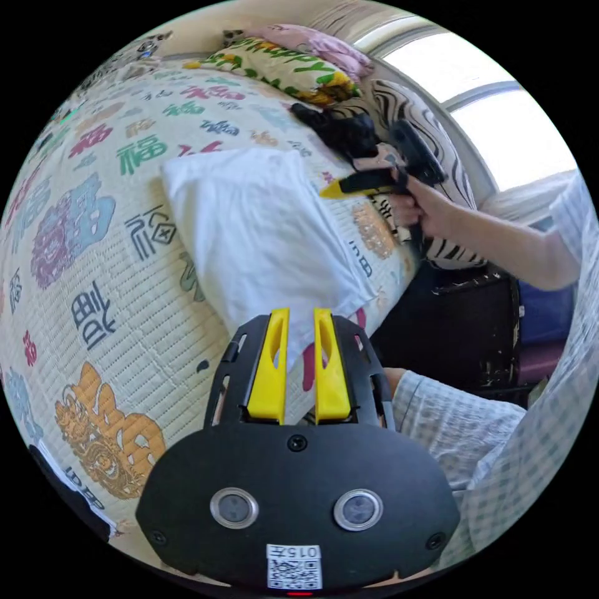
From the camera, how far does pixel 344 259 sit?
1.116 feet

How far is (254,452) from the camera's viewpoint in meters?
0.042

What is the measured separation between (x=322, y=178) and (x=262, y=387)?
0.503 metres

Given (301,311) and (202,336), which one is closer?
(202,336)

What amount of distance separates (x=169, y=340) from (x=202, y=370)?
0.190 ft

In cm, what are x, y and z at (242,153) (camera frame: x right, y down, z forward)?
(-12.7, -31.9, 27.4)

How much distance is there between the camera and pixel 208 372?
20.2cm

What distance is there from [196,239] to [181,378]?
184 mm

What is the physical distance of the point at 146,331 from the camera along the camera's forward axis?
16.7cm

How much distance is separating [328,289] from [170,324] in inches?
9.87

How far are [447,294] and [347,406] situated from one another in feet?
2.675

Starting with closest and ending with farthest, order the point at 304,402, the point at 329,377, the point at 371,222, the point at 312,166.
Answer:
the point at 329,377
the point at 304,402
the point at 312,166
the point at 371,222

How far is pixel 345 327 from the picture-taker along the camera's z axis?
101 millimetres

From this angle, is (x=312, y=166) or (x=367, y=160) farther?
(x=367, y=160)

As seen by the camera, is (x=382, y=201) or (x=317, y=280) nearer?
(x=317, y=280)

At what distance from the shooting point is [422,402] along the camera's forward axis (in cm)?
28.4

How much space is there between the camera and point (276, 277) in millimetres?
258

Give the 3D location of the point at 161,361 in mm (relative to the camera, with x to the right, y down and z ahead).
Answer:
(-178, 71, 172)

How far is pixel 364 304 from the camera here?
363mm

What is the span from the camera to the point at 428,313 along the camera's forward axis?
67.3 centimetres

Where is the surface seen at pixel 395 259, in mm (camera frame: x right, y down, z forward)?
(301, -148, 511)

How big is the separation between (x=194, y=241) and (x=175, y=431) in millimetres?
257

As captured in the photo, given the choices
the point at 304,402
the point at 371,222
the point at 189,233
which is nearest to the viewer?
the point at 189,233
